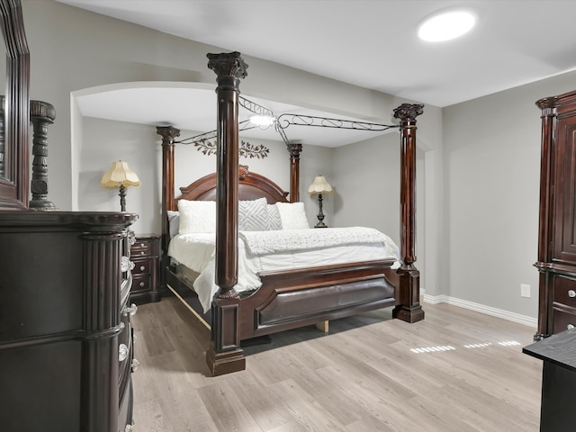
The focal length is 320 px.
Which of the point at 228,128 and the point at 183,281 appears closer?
the point at 228,128

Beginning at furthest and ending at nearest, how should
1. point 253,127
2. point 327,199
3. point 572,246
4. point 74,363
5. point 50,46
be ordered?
1. point 327,199
2. point 253,127
3. point 572,246
4. point 50,46
5. point 74,363

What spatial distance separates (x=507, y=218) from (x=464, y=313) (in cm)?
111

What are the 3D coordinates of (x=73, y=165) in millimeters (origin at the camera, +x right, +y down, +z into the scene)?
(-1336, -316, 1997)

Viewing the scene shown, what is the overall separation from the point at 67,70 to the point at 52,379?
188cm

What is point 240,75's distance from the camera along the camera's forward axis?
2.26m

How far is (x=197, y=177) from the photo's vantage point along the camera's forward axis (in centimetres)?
456

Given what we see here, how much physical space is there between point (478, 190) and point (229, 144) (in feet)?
9.36

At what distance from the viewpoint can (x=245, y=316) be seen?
2434 mm

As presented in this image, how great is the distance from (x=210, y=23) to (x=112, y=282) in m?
1.96

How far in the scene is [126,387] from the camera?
1.06 meters

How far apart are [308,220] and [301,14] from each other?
12.3ft

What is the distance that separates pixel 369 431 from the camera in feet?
5.39

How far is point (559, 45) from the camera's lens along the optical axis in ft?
7.86

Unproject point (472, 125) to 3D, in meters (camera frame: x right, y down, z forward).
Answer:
(2.07, -1.01, 3.60)

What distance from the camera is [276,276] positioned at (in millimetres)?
2592

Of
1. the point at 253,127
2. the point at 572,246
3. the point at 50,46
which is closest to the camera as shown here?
the point at 50,46

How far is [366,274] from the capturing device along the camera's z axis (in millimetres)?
3117

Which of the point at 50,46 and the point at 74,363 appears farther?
the point at 50,46

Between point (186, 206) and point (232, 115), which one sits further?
point (186, 206)

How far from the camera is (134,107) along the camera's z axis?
352 centimetres

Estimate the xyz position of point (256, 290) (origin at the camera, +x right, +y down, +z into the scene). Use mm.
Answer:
(-244, 584, 2523)

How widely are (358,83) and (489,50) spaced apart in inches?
42.0
